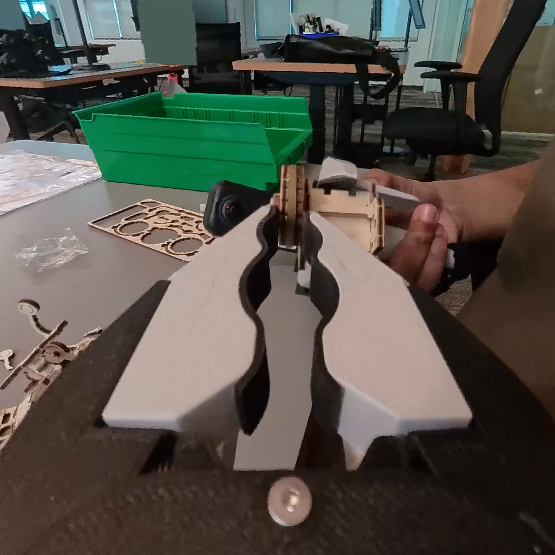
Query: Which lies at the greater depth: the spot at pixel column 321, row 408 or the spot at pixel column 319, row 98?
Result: spot at pixel column 319, row 98
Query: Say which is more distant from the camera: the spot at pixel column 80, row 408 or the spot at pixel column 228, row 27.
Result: spot at pixel column 228, row 27
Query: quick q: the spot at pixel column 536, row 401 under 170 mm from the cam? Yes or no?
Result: yes
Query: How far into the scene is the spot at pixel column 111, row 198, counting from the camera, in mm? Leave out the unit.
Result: 516
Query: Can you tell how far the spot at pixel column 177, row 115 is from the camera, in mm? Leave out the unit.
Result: 679
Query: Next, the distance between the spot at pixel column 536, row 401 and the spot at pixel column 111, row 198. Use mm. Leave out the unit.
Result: 541
